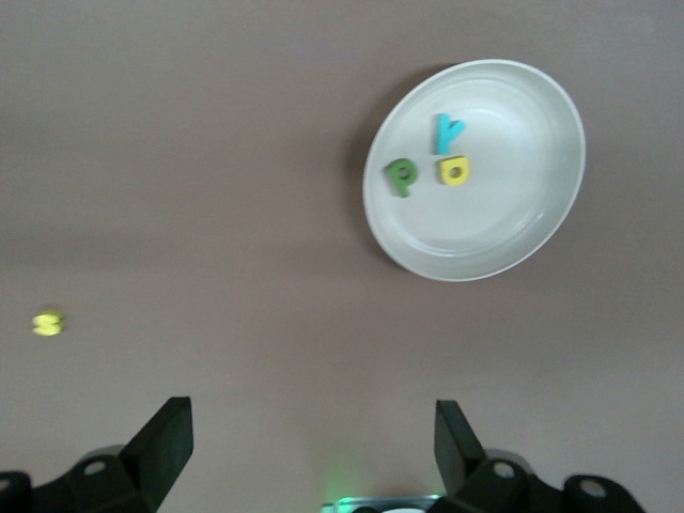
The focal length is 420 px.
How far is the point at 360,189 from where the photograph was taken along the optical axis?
38.1cm

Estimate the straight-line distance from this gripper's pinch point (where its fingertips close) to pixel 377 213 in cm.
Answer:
23.8

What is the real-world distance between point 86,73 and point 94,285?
0.193m

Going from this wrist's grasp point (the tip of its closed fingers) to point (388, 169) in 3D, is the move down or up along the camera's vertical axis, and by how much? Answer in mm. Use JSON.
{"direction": "up", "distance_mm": 138}

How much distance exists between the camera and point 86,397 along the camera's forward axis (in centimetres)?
45.8

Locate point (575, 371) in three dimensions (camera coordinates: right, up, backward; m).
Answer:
(0.290, -0.142, -0.516)

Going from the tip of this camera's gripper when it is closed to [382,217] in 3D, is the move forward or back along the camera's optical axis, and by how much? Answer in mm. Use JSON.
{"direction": "forward", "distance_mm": 218}

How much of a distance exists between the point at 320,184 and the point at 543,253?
0.246 metres

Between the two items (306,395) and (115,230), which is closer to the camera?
(115,230)

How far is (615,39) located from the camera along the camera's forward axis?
0.345 meters

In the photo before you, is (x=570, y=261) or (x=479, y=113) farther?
(x=570, y=261)

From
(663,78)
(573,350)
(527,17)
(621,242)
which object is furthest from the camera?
(573,350)

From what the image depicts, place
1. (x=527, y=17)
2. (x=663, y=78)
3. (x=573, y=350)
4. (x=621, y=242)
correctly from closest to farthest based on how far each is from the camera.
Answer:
1. (x=527, y=17)
2. (x=663, y=78)
3. (x=621, y=242)
4. (x=573, y=350)

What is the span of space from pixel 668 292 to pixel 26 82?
663 millimetres

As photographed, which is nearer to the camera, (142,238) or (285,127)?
(285,127)

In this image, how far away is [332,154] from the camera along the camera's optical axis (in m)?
0.365

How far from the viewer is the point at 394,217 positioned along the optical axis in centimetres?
38.9

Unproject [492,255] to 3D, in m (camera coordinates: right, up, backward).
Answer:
(0.147, 0.002, -0.413)

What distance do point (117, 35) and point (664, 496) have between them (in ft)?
3.090

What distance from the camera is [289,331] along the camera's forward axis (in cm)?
44.5

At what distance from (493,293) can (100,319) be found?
0.411 meters

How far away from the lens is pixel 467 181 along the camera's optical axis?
384mm

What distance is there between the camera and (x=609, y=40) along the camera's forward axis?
1.131 ft

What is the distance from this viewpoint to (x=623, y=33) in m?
0.344

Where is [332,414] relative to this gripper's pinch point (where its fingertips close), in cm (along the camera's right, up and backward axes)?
(-0.4, -13.1, -34.2)

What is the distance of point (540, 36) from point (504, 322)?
28.8cm

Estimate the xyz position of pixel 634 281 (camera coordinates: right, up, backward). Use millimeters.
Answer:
(326, -26, -462)
